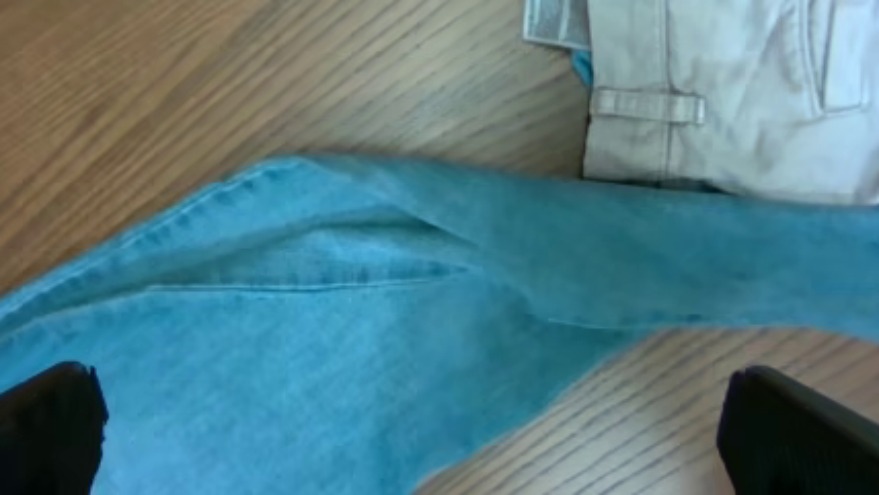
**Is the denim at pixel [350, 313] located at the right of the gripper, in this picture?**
no

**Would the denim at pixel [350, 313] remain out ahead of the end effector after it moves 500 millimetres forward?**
no

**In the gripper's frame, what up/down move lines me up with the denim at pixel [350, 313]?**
down: 177 millimetres

